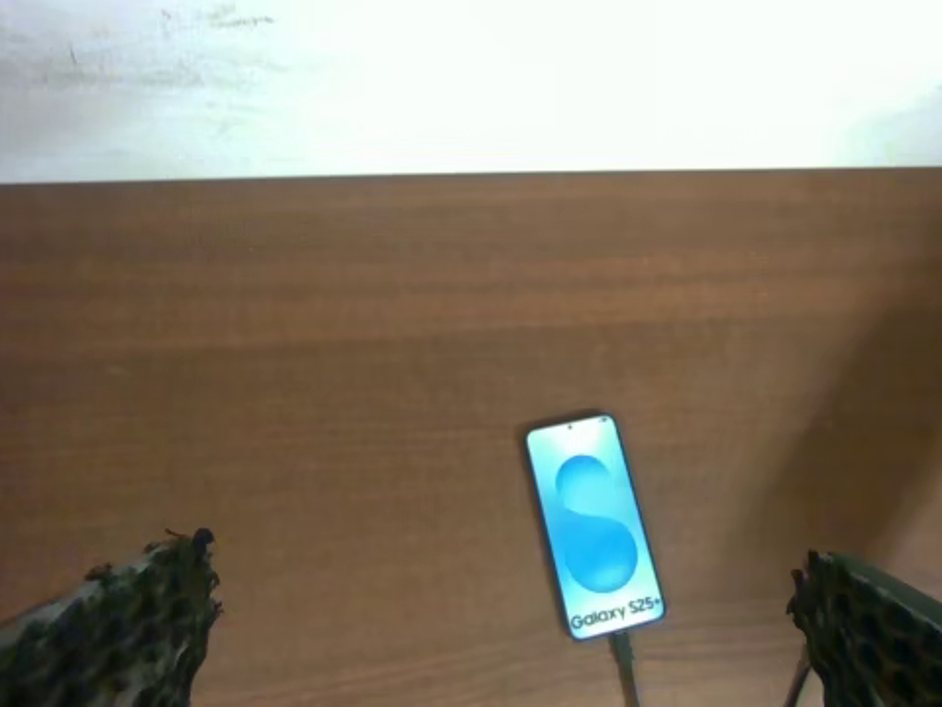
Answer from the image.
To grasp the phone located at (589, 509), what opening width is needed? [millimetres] 74 mm
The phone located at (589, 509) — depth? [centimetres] 48.7 cm
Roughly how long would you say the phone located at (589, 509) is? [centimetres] 15.7 cm
